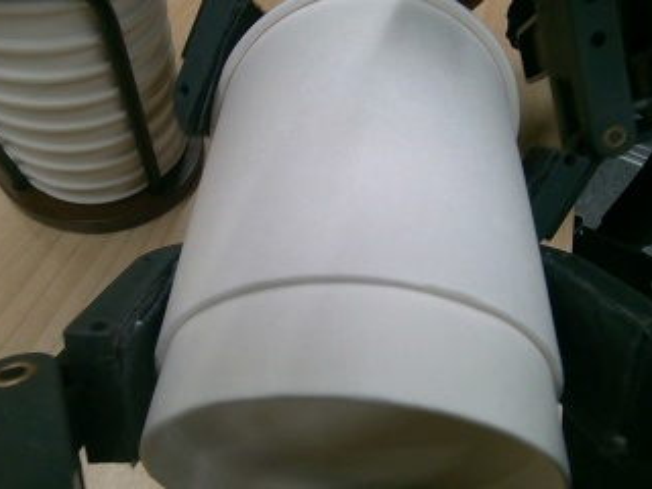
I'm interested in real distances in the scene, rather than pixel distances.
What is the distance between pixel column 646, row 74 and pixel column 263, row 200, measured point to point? It's about 102 mm.
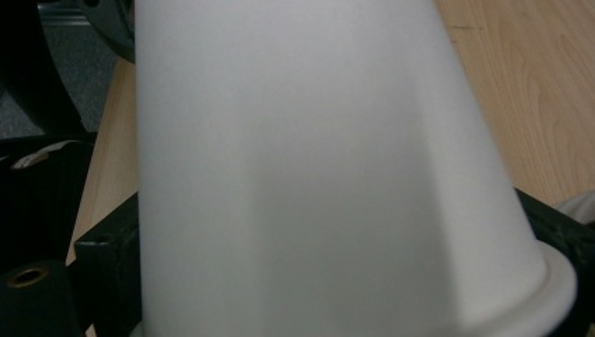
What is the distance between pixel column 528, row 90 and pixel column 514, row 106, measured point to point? It's about 26 mm.
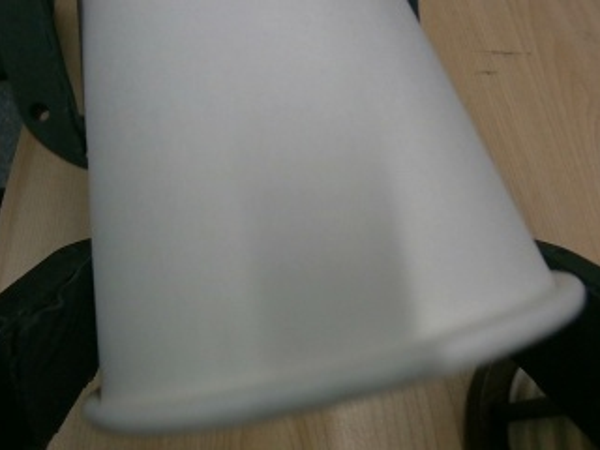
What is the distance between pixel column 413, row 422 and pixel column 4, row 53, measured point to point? It's about 189 mm.
